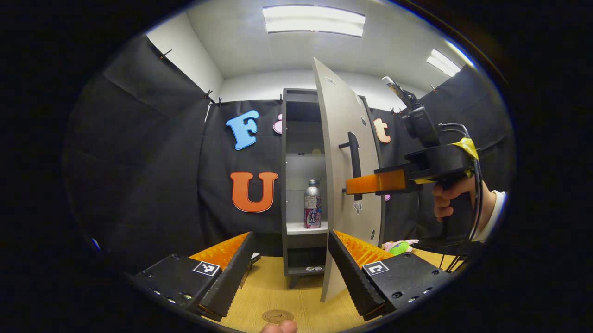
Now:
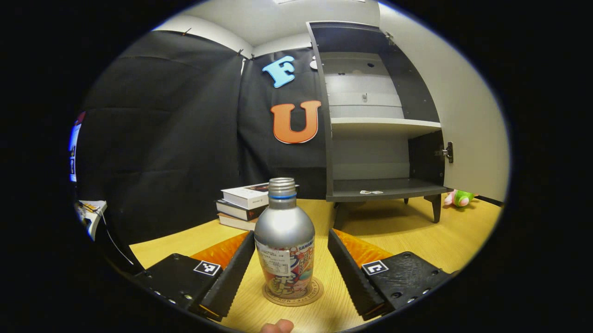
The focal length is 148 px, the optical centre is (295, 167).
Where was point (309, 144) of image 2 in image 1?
[264, 213]
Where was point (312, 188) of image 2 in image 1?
[268, 250]
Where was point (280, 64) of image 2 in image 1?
[245, 121]
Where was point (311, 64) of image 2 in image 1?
[275, 125]
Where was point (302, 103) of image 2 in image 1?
[260, 174]
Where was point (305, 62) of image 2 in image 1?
[269, 121]
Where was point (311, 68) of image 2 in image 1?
[274, 131]
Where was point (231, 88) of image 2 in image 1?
[194, 141]
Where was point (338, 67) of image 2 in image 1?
[300, 146]
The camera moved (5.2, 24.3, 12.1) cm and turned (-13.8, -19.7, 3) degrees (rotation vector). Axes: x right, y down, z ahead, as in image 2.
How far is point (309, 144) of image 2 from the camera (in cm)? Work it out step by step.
Same point in image 1: (264, 213)
Lens distortion: too large to triangulate
Depth: about 75.8 cm
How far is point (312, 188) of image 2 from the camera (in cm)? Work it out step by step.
Same point in image 1: (268, 250)
Lens distortion: too large to triangulate
Depth: about 76.8 cm
